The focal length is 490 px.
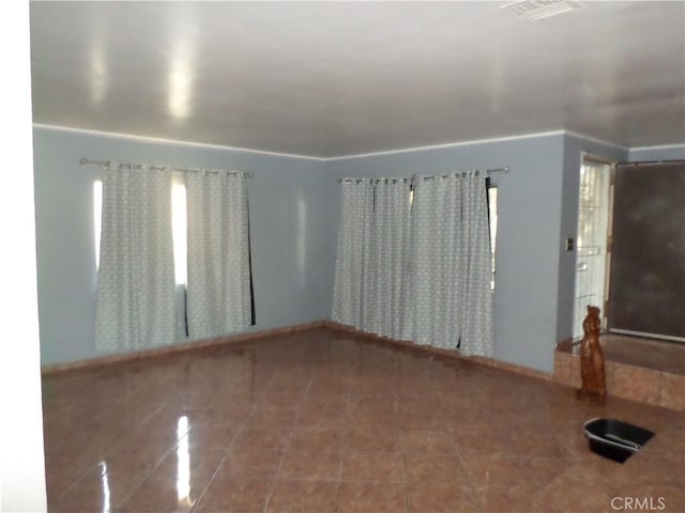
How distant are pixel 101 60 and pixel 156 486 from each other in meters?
2.22

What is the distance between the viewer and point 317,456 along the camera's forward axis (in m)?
2.95

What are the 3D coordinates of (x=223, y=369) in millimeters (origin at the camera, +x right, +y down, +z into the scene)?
(-1120, 1060, 4637)

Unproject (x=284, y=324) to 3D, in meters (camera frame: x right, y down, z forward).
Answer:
(-0.72, 0.84, 6.09)

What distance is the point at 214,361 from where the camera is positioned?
192 inches

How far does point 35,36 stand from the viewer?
215 centimetres

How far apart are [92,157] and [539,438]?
14.3 ft

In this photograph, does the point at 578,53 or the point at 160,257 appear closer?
the point at 578,53

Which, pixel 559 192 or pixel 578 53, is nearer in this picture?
pixel 578 53

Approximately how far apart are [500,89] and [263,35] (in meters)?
1.52

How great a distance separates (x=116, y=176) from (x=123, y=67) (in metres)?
2.25

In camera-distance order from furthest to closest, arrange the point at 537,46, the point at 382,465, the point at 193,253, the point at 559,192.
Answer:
the point at 193,253, the point at 559,192, the point at 382,465, the point at 537,46

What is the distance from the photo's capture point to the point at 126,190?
4.65m

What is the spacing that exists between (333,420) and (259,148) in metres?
3.20

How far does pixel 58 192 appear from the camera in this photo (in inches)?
172

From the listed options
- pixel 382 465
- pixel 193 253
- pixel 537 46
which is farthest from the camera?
pixel 193 253

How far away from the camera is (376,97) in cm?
314

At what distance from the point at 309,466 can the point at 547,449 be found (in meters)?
1.47

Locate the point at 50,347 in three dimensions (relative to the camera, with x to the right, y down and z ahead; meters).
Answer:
(-2.60, 0.82, 4.40)

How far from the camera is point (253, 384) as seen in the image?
4238 mm

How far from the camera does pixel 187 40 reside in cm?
218

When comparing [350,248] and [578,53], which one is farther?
[350,248]

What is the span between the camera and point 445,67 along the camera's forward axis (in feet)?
8.31
